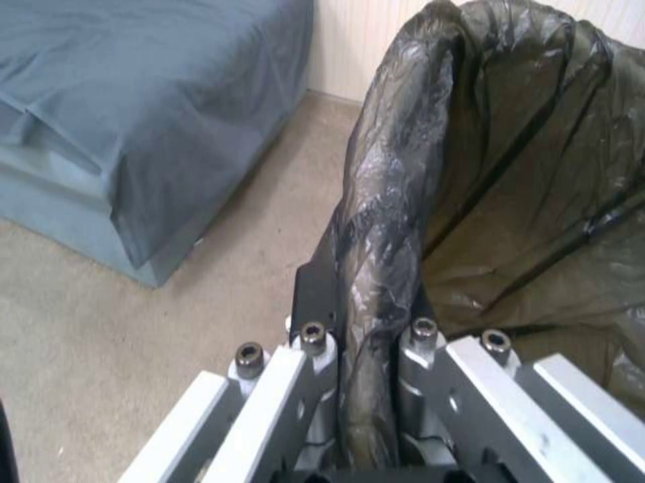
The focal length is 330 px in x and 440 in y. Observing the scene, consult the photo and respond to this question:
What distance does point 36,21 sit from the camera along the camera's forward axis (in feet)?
1.916

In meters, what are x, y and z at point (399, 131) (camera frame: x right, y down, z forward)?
(0.029, -0.032, 0.123)

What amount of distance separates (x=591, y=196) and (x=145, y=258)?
55.6 cm

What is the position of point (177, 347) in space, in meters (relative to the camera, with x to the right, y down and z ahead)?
(-0.250, 0.131, 0.571)

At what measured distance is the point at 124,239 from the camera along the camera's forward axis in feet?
1.566

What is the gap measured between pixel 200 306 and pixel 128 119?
0.283 m

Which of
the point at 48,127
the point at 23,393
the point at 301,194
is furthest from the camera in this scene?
the point at 301,194

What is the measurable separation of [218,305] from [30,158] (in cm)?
32.6

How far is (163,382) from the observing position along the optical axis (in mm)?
534

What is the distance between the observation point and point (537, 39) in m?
0.168

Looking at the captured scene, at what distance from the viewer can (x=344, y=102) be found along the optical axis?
3.719ft

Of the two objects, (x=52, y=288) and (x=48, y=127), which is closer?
(x=48, y=127)

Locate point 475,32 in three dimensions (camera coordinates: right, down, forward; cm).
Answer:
(7.6, -8.0, 16.3)

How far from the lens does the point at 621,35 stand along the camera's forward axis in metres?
0.803

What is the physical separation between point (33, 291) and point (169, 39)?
429 millimetres

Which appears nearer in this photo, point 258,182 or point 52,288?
point 52,288

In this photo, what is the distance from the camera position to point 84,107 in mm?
435

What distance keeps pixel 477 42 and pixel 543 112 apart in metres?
0.051

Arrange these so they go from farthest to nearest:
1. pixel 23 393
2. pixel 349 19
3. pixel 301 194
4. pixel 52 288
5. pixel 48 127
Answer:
1. pixel 349 19
2. pixel 301 194
3. pixel 52 288
4. pixel 23 393
5. pixel 48 127

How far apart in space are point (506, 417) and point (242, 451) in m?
0.054

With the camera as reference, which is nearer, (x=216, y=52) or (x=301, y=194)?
(x=216, y=52)

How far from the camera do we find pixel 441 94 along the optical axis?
13.5 cm

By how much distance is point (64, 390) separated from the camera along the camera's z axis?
505 millimetres
